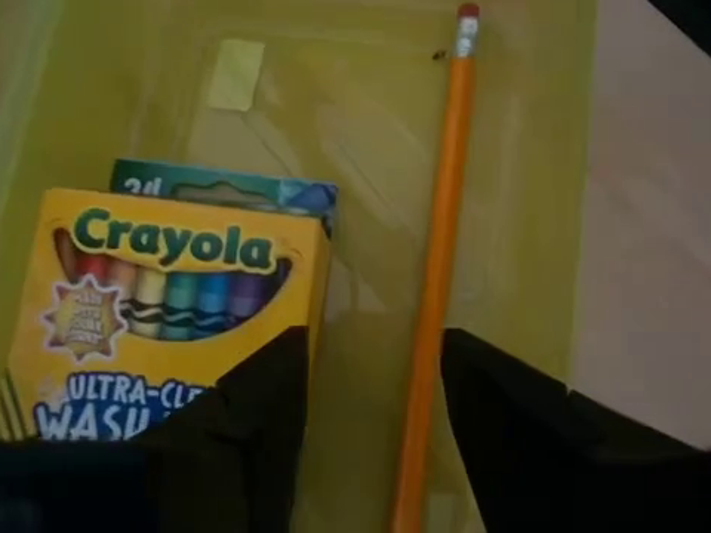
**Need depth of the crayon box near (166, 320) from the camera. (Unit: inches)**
4.5 inches.

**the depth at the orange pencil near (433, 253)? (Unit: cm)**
14.0 centimeters.

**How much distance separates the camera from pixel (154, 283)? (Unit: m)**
0.115 meters.

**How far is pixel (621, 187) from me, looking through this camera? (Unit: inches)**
6.0 inches.

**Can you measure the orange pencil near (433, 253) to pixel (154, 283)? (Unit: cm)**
7.6 centimeters.

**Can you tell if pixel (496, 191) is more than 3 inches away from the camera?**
Yes.

